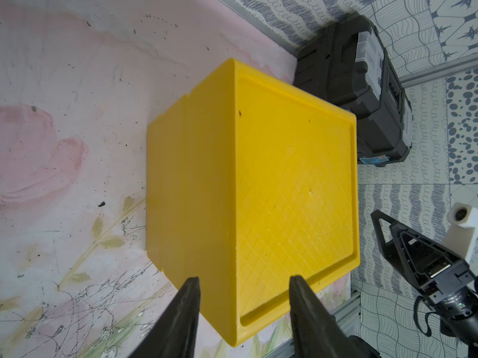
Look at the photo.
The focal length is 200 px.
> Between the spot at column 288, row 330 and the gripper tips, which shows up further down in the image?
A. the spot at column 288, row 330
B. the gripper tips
A.
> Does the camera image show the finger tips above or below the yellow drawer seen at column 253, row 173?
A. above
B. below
B.
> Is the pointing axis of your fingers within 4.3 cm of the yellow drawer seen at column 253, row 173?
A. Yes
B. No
A.
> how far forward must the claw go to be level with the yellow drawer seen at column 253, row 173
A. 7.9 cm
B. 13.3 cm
A.
